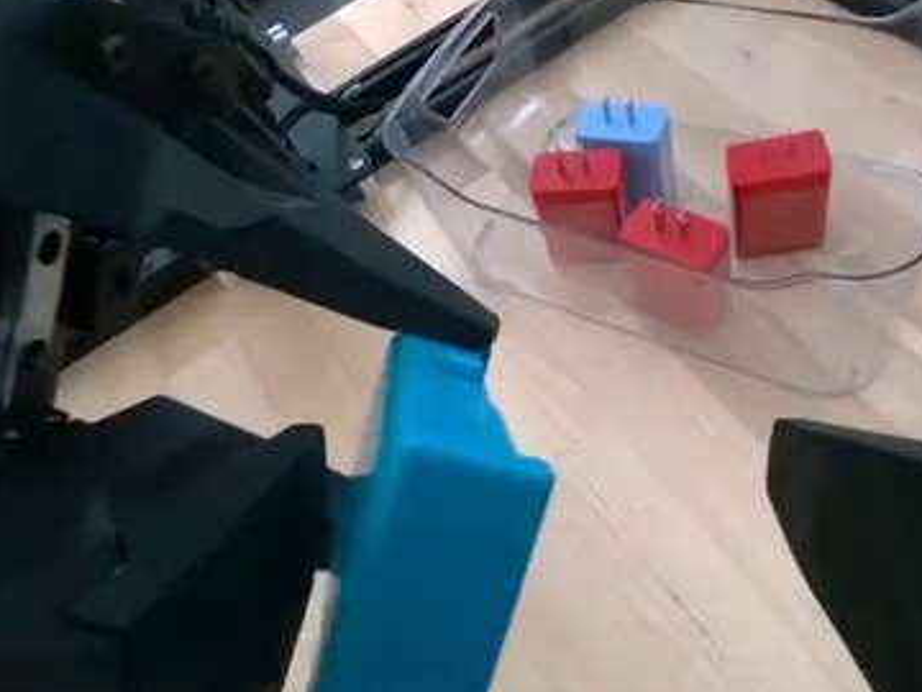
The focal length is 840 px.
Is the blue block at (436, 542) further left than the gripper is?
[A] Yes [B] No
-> A
